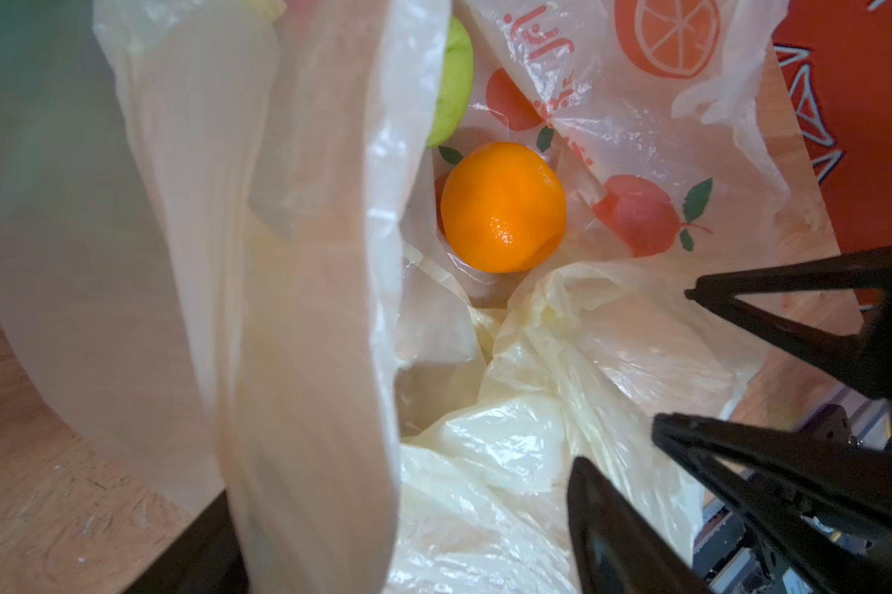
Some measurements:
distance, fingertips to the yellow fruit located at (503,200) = 14.6 centimeters
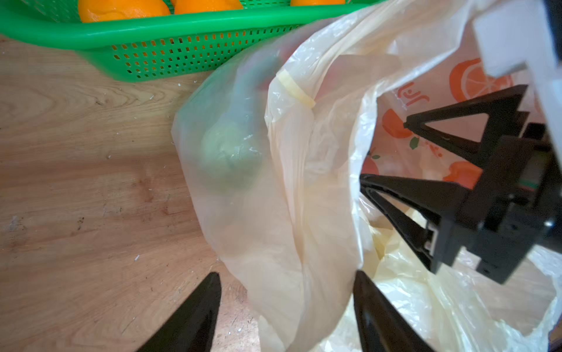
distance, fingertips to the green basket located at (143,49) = 20.4 centimeters
